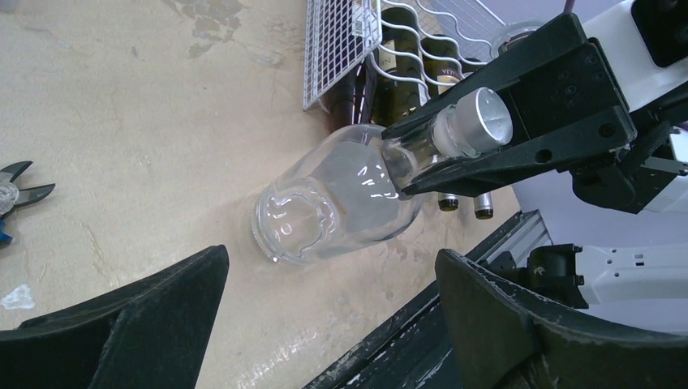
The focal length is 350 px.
Distance the end effector must still advance to come level with the rack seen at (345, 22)?
A. 162 mm
B. 706 mm
C. 338 mm
D. 1475 mm
Answer: C
How deep is the blue pliers relative to the fingertips, in the gripper's pointing direction?
A. 162 mm
B. 327 mm
C. 81 mm
D. 40 mm
Answer: C
Relative to where the hand is now, is the blue pliers left or right?
A. right
B. left
Answer: B
Looking at the image, how far left or right of the fingertips is the rack?
Answer: 3 mm right
